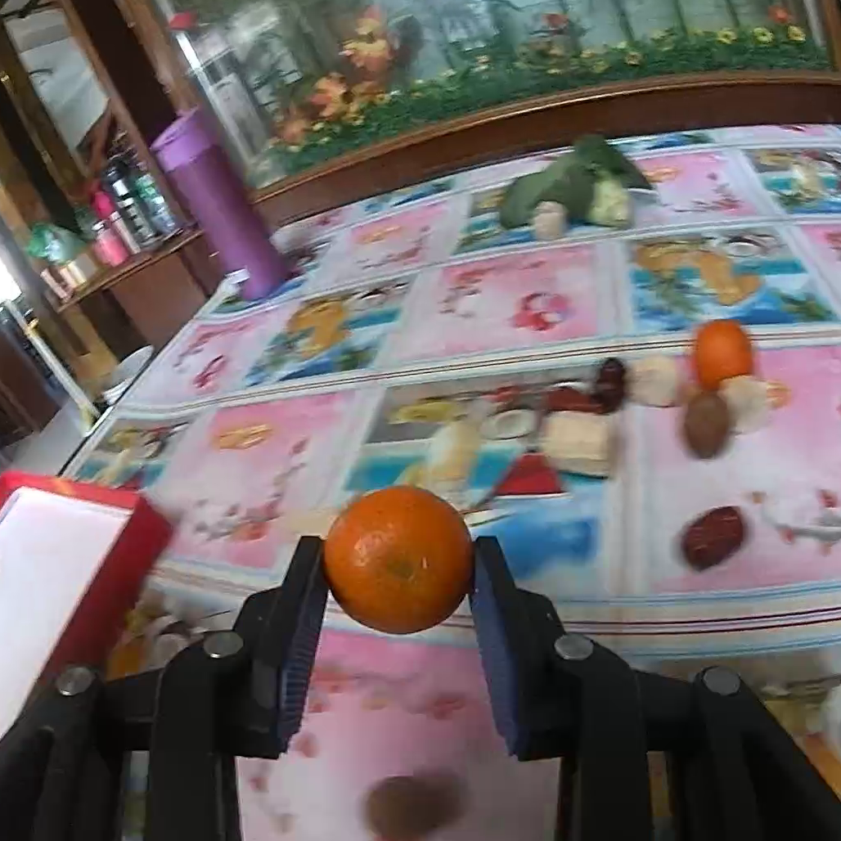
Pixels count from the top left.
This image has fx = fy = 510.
Straight-line distance, the purple flask near x=188, y=150 to the orange near x=398, y=553: 47.7 cm.
The orange near x=398, y=553 has a width of 3.4 cm.
The orange near x=398, y=553 and the purple flask near x=188, y=150 differ in depth, and the closer of them is the orange.
